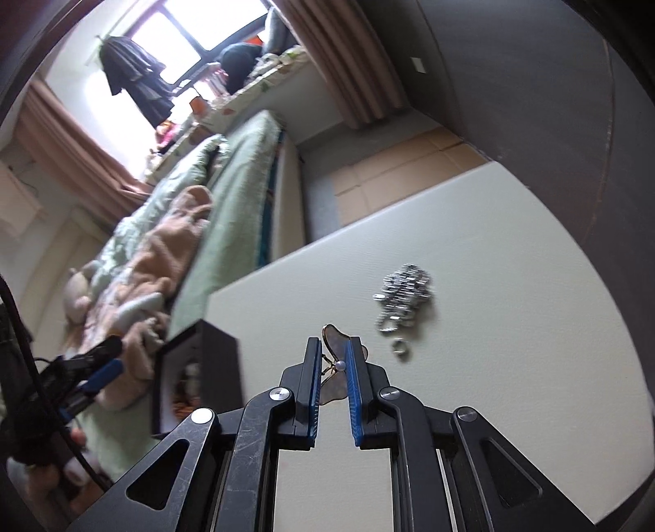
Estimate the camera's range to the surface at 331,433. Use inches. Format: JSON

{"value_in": 6.8}

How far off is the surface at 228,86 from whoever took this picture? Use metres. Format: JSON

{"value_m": 1.256}

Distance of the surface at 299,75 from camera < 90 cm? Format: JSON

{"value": false}

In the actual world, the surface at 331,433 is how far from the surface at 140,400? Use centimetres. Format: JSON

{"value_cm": 38.8}

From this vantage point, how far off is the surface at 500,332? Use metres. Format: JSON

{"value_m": 0.151}

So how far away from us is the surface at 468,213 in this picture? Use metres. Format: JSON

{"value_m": 0.214}

